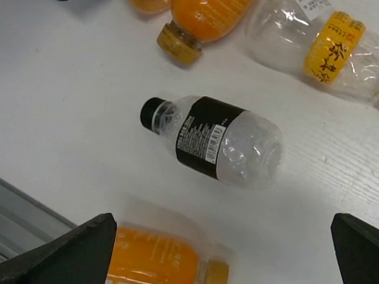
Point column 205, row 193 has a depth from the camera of 34.7cm.
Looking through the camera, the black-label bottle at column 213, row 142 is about 28.4cm away.
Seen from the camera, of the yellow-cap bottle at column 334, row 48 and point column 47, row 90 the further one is point column 47, row 90.
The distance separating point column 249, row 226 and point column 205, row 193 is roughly 5.3cm.
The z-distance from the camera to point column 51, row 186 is 40.4cm.
